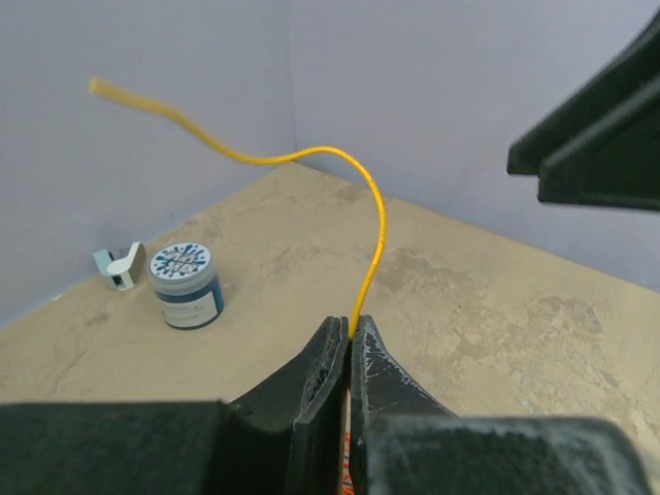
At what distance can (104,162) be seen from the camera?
0.531 m

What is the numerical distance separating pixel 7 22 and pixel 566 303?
2.051ft

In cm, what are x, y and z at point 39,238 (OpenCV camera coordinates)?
(-30.9, -0.9, 50.4)

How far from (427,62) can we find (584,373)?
1.406 feet

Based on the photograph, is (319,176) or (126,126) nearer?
(126,126)

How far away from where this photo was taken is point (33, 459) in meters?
0.032

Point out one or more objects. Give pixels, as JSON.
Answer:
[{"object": "yellow cable", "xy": [383, 219]}]

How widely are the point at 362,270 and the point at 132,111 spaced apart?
1.074ft

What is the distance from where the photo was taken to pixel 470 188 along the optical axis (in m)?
0.636

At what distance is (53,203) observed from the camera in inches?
19.76

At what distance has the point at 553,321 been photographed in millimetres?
478

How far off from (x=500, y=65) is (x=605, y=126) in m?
0.470

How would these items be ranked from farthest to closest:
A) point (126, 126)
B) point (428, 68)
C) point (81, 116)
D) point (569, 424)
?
1. point (428, 68)
2. point (126, 126)
3. point (81, 116)
4. point (569, 424)

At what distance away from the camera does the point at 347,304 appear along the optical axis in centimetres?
51.0

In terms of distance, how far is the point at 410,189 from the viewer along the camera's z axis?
2.300 ft

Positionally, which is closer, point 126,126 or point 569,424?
point 569,424

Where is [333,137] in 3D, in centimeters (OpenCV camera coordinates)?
(0.8, -18.4, 74.8)

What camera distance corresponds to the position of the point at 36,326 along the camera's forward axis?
49.5cm
